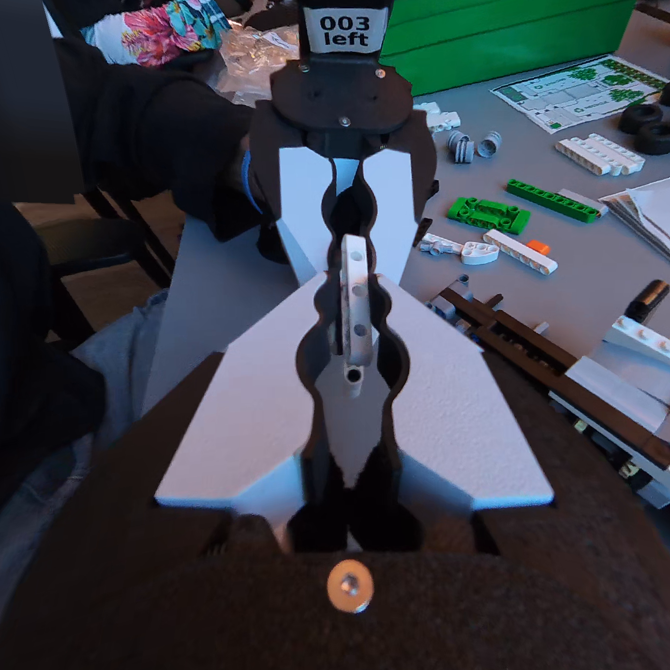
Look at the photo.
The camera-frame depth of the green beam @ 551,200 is 27.9cm.
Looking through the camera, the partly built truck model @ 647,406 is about 13.2cm away.
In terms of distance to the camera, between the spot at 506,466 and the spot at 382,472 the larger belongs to the spot at 382,472.
